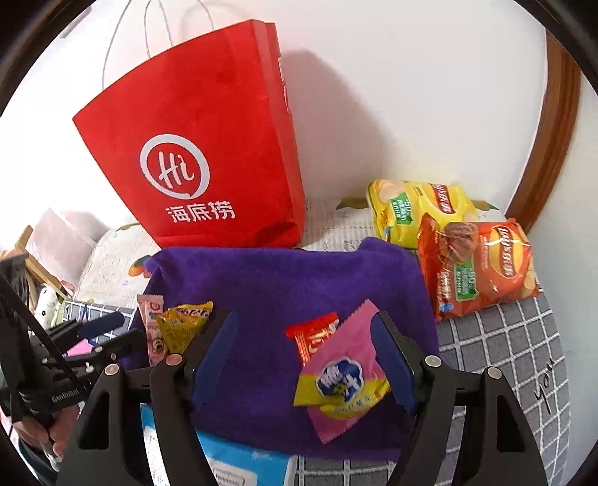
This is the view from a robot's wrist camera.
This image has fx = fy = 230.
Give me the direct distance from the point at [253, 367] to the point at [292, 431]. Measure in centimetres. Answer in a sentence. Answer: The vector from the point at [253, 367] to the point at [292, 431] has a length of 8.0 centimetres.
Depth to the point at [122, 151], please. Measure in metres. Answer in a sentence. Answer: From the viewpoint of this photo, the point at [122, 151] is 0.168 metres away.
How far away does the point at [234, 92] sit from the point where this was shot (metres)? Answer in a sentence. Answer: Looking through the camera, the point at [234, 92] is about 0.142 metres away.
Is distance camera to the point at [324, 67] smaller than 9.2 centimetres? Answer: no
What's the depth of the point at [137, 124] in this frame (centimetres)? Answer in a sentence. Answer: The distance from the camera to the point at [137, 124] is 14.8 centimetres.
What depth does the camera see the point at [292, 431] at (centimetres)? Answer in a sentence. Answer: Looking through the camera, the point at [292, 431] is about 17.1 centimetres away.
